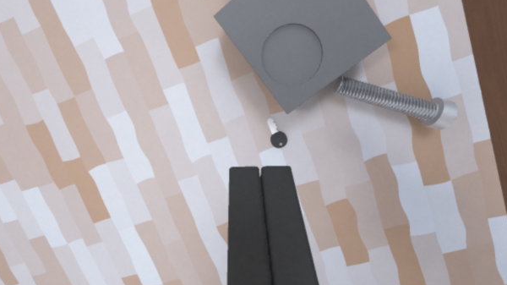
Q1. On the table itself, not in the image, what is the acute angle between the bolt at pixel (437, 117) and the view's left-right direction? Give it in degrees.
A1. 17

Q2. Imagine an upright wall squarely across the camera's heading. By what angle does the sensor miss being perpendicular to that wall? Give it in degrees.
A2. 14

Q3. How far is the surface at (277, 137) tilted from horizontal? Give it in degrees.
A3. 1

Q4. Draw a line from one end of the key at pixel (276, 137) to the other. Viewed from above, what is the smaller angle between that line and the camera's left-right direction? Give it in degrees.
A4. 76

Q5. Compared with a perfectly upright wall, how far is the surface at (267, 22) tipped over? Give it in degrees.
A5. 90

